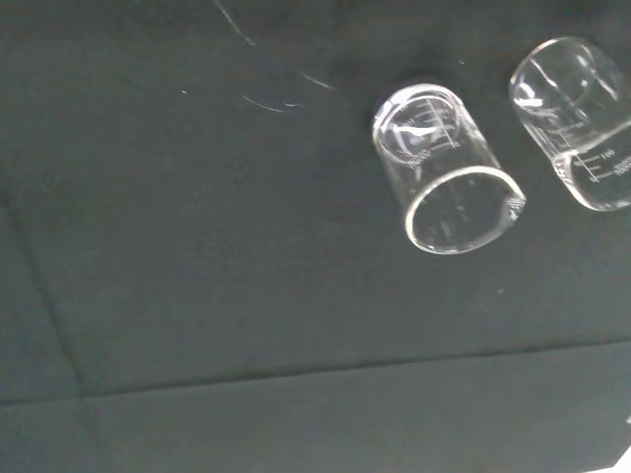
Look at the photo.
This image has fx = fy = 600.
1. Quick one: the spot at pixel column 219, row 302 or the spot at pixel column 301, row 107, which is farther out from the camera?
The spot at pixel column 219, row 302
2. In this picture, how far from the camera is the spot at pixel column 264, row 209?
44.8 centimetres
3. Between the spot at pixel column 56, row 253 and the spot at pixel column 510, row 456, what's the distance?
63.5 centimetres
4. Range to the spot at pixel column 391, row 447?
73.4 centimetres
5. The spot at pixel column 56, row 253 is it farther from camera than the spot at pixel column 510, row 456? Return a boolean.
False
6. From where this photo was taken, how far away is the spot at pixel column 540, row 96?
41.6 centimetres
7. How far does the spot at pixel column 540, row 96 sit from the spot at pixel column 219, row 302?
29.4 centimetres
